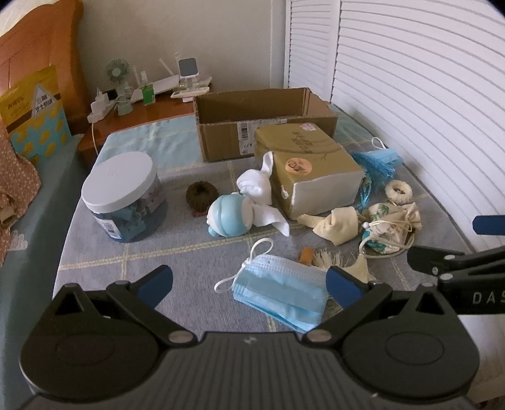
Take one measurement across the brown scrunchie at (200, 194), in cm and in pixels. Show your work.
Real span ≈ 4.2 cm
Edge pixels: (190, 207), (210, 183)
Span in the image = √((210 - 190)² + (207 - 183)²) = 31 px
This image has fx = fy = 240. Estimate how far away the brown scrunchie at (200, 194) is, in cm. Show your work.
Depth = focal length × real span / span in the image = 240 × 4.2 / 31 = 32.5 cm
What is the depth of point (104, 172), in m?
0.249
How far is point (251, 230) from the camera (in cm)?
27.1
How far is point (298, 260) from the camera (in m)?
0.240
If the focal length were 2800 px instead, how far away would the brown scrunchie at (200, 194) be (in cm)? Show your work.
Depth = focal length × real span / span in the image = 2800 × 4.2 / 31 = 379.4 cm
